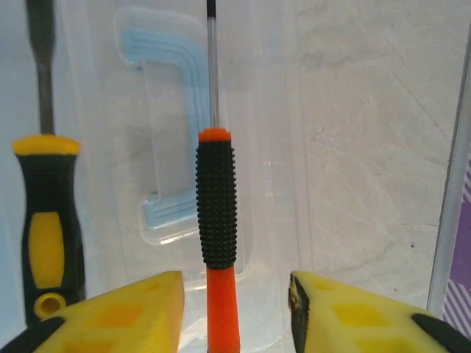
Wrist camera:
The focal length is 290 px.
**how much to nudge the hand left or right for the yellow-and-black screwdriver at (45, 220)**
5.7 centimetres left

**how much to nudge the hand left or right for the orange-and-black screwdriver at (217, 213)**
0.6 centimetres left

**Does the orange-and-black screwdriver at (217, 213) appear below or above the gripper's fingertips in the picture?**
above

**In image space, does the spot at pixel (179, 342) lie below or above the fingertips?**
below

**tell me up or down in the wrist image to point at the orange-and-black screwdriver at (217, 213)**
up

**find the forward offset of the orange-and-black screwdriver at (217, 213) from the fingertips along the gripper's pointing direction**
about 1.2 centimetres

